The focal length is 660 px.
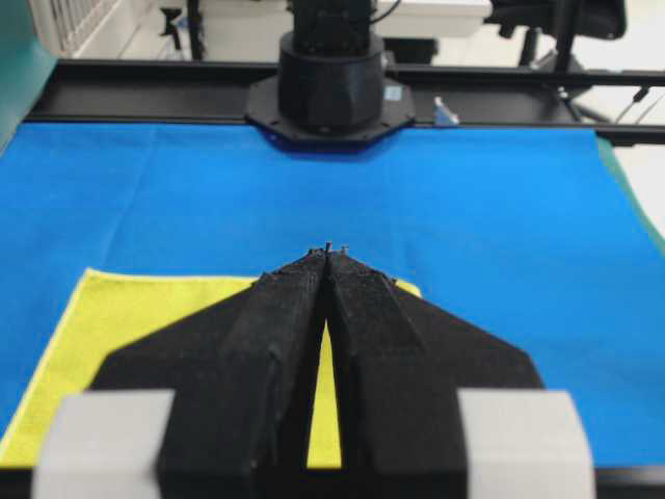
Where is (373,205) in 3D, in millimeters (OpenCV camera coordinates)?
(52, -39, 651)

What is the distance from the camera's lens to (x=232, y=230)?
2.042 feet

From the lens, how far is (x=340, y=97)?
26.96 inches

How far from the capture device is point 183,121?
2.517ft

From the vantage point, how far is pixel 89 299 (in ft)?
1.70

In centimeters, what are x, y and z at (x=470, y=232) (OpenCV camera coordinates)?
(14.1, -1.2, 62.4)

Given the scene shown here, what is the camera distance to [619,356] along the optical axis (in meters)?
0.49

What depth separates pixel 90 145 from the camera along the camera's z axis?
73.1 centimetres

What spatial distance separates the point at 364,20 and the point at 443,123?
0.18 metres

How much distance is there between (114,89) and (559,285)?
1.888 ft

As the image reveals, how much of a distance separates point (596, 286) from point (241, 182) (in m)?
0.35

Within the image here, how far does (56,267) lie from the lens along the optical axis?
0.58 m

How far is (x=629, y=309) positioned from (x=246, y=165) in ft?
1.28

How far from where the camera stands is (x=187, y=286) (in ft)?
1.74

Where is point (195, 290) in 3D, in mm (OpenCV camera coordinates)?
(-100, 36, 530)

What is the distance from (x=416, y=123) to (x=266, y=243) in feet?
0.88

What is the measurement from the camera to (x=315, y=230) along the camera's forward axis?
62.4 centimetres

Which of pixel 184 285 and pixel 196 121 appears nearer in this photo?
pixel 184 285

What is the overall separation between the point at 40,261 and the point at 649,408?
0.50m
